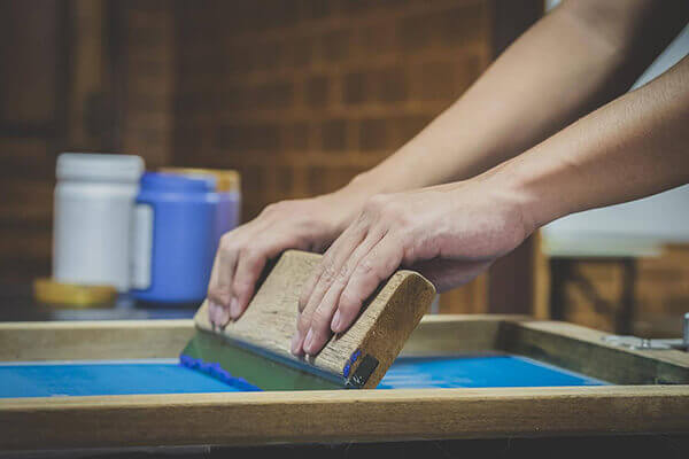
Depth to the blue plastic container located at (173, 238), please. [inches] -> The blue plastic container located at (173, 238) sits about 60 in away.
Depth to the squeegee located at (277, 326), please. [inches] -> The squeegee located at (277, 326) sits about 44 in away.
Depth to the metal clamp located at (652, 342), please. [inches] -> The metal clamp located at (652, 342) sits about 45 in away.
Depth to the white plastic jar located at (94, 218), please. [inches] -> The white plastic jar located at (94, 218) sits about 63 in away.
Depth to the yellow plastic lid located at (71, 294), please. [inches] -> The yellow plastic lid located at (71, 294) sits about 63 in away.
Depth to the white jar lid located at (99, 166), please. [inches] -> The white jar lid located at (99, 166) sits about 63 in away.
